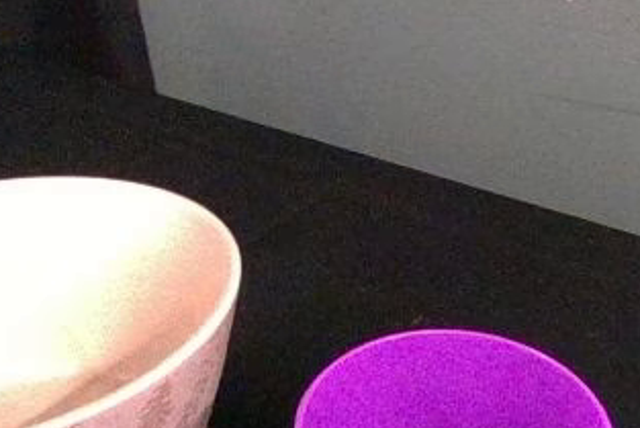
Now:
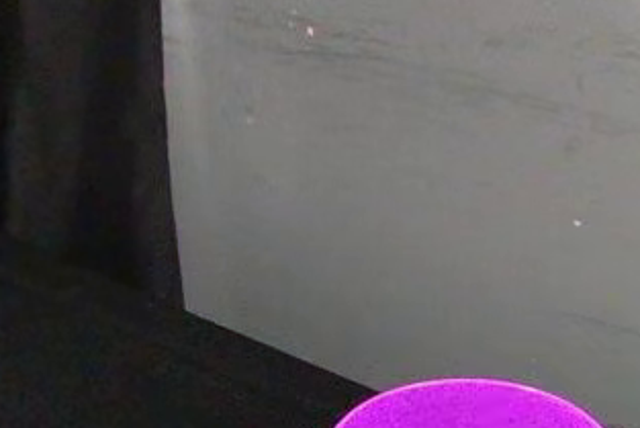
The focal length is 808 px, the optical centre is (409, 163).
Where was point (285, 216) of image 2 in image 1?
[260, 19]
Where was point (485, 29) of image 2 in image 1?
out of view
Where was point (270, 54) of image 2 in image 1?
out of view
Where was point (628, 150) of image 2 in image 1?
out of view
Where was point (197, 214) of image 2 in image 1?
[169, 27]
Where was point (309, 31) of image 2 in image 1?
out of view
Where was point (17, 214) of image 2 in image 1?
out of view
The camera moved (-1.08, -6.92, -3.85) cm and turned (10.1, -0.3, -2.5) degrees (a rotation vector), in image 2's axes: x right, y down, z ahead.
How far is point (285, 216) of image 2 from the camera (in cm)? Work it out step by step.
Same point in image 1: (260, 19)
Lens distortion: small
With the camera's turn undone = (260, 19) rotated by (-10.1, 0.3, 2.5) degrees = (270, 157)
Disparity in y = 157 - 216 = -59 px
Pixels from centre = 157 - 163 = -6 px
Depth = (focal length * move down - pixels from centre * move ahead) / disparity = (808 * (-6.92) - (-6) * (-3.85)) / (-59) = (-5591.36 - 23.1) / (-59) = -5614.46 / (-59) = 95.2 cm
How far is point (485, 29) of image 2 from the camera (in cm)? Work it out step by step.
Same point in image 1: out of view, so can't triangulate
Estimated depth ~ 77.0 cm
